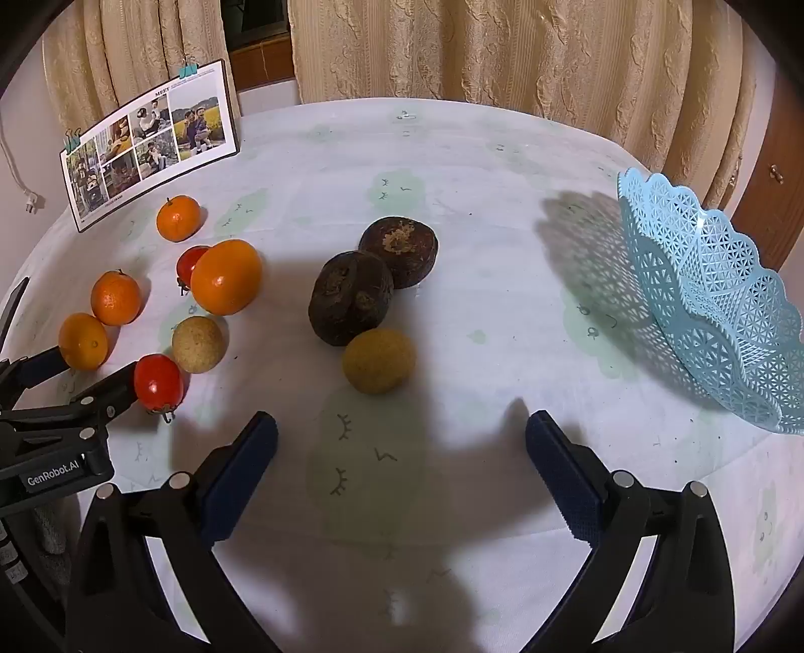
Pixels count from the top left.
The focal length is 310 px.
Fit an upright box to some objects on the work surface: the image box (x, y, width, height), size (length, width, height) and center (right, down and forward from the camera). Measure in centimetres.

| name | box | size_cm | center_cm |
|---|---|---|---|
| yellow round fruit | [342, 328, 74, 66] | [2.6, 2.0, 2.0] | [-0.9, 1.7, 11.7] |
| yellow round fruit | [172, 316, 54, 58] | [2.5, 2.3, 2.1] | [-9.3, 1.1, 12.2] |
| dark brown chestnut | [308, 251, 85, 95] | [3.4, 3.2, 2.9] | [-2.1, -0.8, 13.0] |

